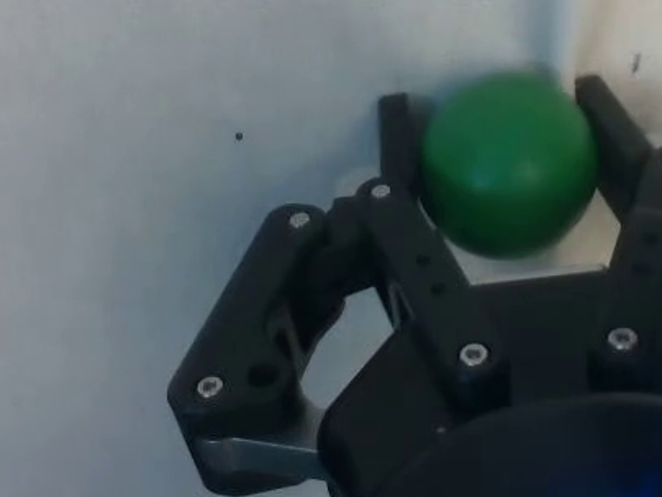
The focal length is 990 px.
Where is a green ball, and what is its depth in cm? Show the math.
Position in the image: (508, 163)
Endpoints: (511, 71), (511, 258)
Size in the image = 258 - 71 = 187 px
Physical size ≈ 4.5 cm
Distance = focal length · physical size / size in the image = 990 · 4.5 / 187 = 23.8 cm
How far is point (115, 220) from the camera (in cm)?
28.5
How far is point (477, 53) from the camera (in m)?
0.245
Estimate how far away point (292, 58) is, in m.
0.249
